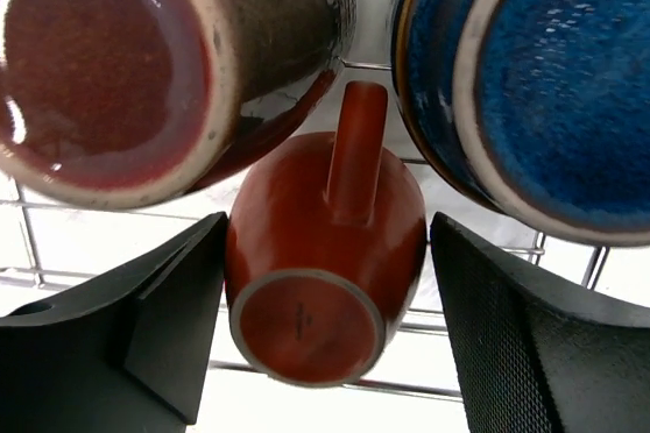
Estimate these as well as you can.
to avoid bumping into the blue mug located at (567, 49), should the gripper go left or right? left
Horizontally in the image, which side of the brown mug located at (125, 37) is the gripper on? right
Which way across the photo must the blue mug located at (567, 49) be dragged so that it reaches the orange mug located at (323, 277)? Answer right or left. left
In the wrist camera image, which vertical direction is the blue mug located at (567, 49) from the orange mug located at (323, 277)? Reply with down or up. up
The orange mug located at (323, 277) is fixed. To meet it, should the blue mug located at (567, 49) go farther from the camera or closer to the camera? Reply with one of those two words. farther
Tell me whether the brown mug located at (125, 37) has to head closer to the camera or farther from the camera to reach the orange mug located at (323, 277). farther
For reaching the brown mug located at (125, 37), does the orange mug located at (323, 277) go up or down in the picture? up
